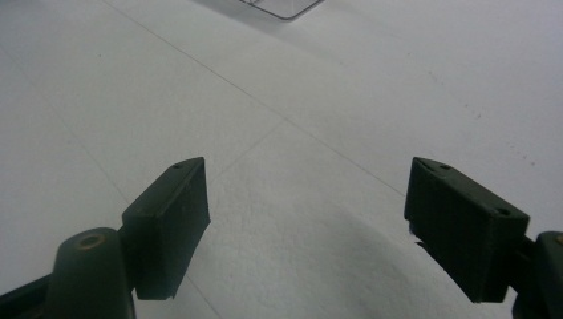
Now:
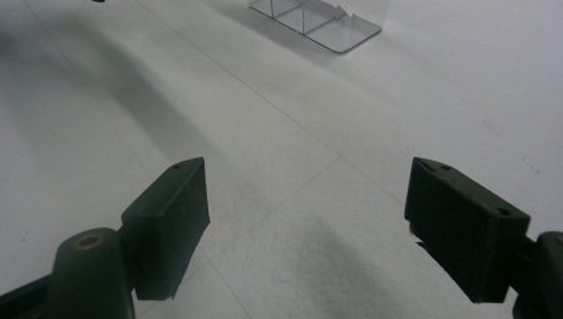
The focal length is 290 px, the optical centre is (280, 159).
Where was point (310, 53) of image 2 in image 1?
[257, 22]
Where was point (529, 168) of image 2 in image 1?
[471, 113]
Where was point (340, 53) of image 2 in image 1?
[288, 19]
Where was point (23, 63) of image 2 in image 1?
out of view
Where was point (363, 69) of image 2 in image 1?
[311, 33]
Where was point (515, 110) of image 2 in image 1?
[460, 60]
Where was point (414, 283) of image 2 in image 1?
[357, 232]
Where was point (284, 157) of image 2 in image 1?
[230, 124]
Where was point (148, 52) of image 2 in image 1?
[90, 34]
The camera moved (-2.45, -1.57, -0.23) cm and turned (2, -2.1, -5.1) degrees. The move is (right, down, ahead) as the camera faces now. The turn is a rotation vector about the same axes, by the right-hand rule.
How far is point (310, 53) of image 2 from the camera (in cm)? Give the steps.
In image 1: (257, 22)
Lens distortion: small
Without the rotation = (257, 22) rotated by (-2, 2.1, 5.1) degrees = (280, 33)
Parallax in x = 280 − 310 = -30 px
Pixels from centre = 280 − 280 = 0 px
Depth = (focal length × move right − pixels from centre × move ahead) / parallax = (290 × (-2.45) − 0 × (-0.23)) / (-30) = (-710.5 − 0) / (-30) = -710.5 / (-30) = 23.7 cm
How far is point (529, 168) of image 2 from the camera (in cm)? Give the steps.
In image 1: (471, 113)
Lens distortion: small
Without the rotation = (471, 113) rotated by (-2, 2.1, 5.1) degrees = (489, 140)
Parallax in x = 489 − 529 = -40 px
Pixels from centre = 489 − 280 = 209 px
Depth = (focal length × move right − pixels from centre × move ahead) / parallax = (290 × (-2.45) − 209 × (-0.23)) / (-40) = (-710.5 − (-48.07)) / (-40) = -662.43 / (-40) = 16.6 cm
